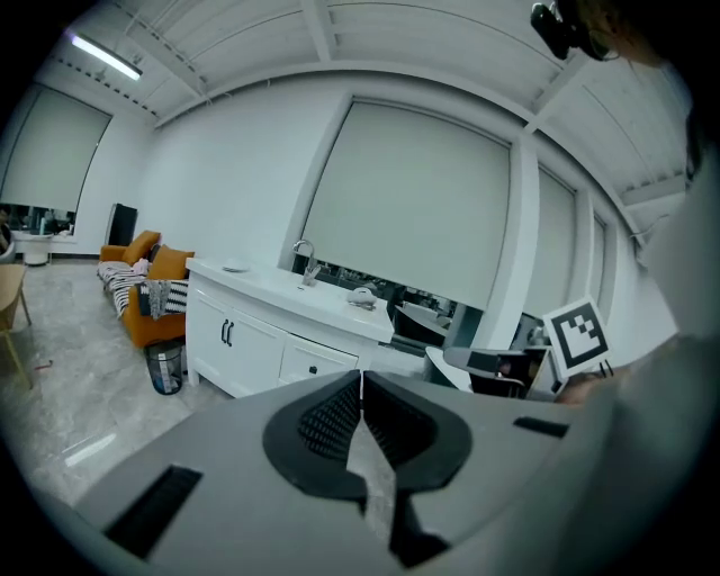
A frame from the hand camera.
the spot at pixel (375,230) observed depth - 122.6 cm
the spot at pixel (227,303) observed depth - 65.2 cm
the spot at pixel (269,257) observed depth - 111.5 cm
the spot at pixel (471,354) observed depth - 16.9 cm
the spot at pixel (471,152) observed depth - 109.8 cm
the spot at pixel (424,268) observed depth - 120.9 cm
